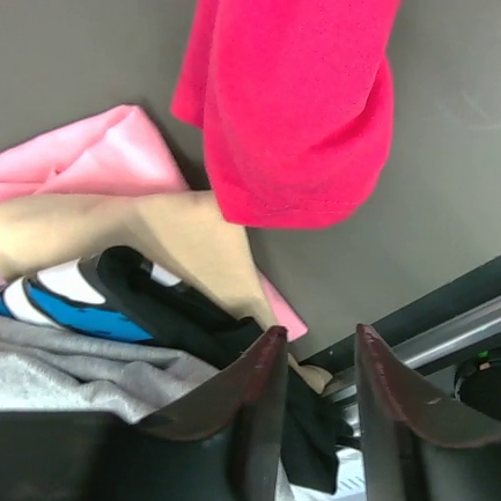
Is the tan cloth at pixel (23,236) currently to the left of your hand? True or false?
=> true
In this photo, is the pale pink cloth at pixel (110,153) on the left or the right side of the gripper?
=> left
Is the grey cloth at pixel (2,363) located left of the jaws in this frame? True or false?
=> true
Looking at this image, if the gripper moves 30 cm forward, will the fingertips stop short of the pale pink cloth at pixel (110,153)? True or false?
=> false
To get the tan cloth at pixel (23,236) onto the grey cloth at pixel (2,363), is the required image direction down or up?
=> down
In the displayed image, does the tan cloth at pixel (23,236) lie down or up relative to the pale pink cloth at pixel (110,153)?
=> down
